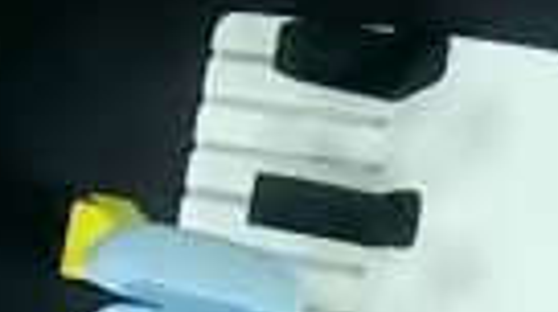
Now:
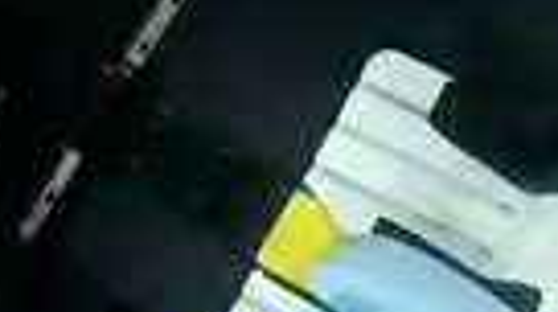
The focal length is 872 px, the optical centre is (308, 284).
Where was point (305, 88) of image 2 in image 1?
[166, 77]
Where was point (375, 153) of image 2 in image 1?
[243, 114]
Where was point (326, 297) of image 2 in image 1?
[116, 287]
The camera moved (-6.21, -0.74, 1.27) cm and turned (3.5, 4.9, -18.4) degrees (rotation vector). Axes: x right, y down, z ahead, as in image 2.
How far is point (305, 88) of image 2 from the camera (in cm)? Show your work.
In image 1: (166, 77)
Lens distortion: too large to triangulate
Depth ≈ 35.4 cm
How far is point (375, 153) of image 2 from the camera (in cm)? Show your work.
In image 1: (243, 114)
Lens distortion: small
Corrected for the turn = (243, 114) rotated by (-3.5, -4.9, 18.4) degrees = (218, 143)
Disparity in x = 218 - 375 = -157 px
Pixels from centre = 218 - 308 = -90 px
Depth = (focal length × move right - pixels from centre × move ahead) / disparity = (872 × (-6.21) - (-90) × 1.27) / (-157) = (-5415.12 - (-114.3)) / (-157) = -5300.82 / (-157) = 33.8 cm
